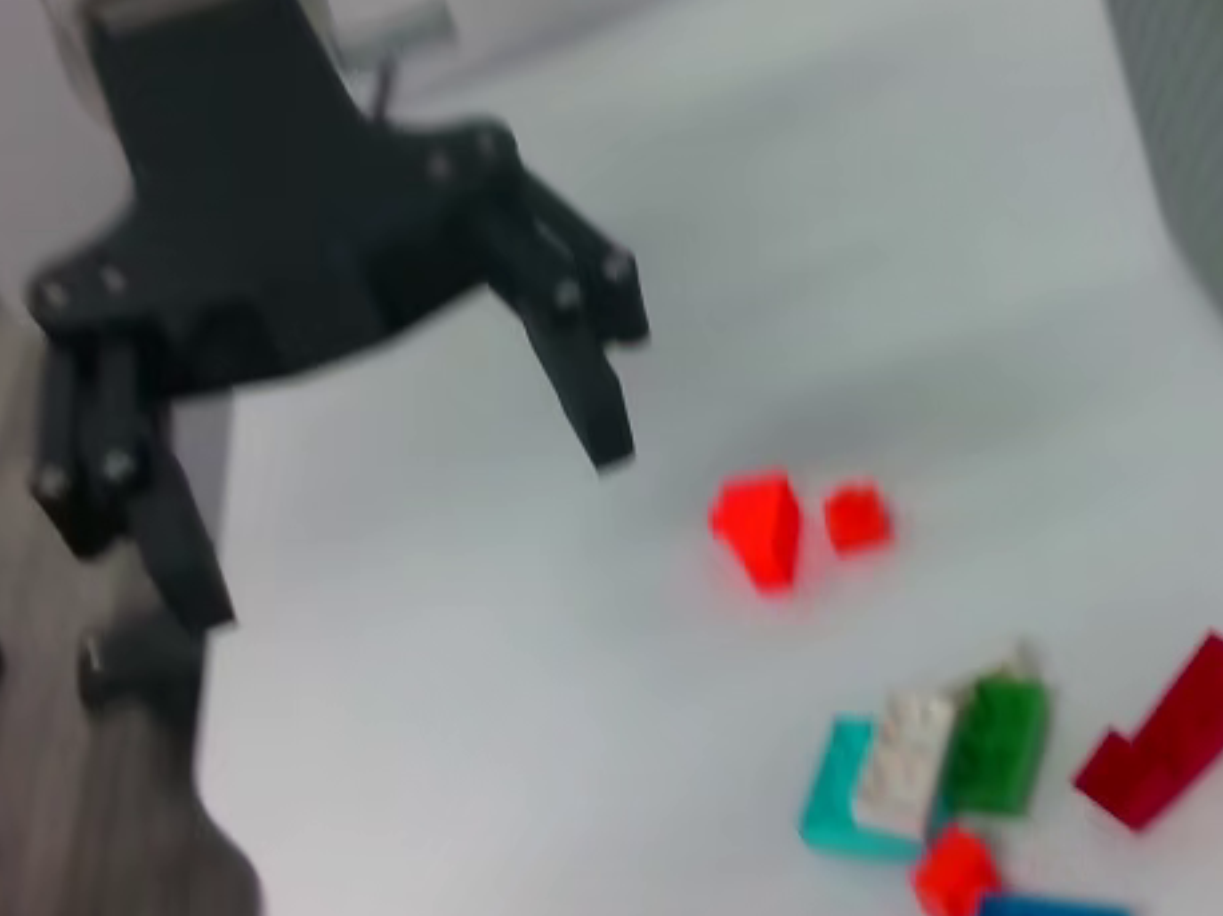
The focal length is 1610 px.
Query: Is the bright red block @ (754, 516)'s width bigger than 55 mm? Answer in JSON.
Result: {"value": false}
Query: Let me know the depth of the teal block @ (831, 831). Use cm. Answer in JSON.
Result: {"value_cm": 36.2}
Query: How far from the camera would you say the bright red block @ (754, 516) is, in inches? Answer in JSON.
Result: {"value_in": 17.1}
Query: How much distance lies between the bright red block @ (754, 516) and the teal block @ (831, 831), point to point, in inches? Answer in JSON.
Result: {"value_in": 4.0}
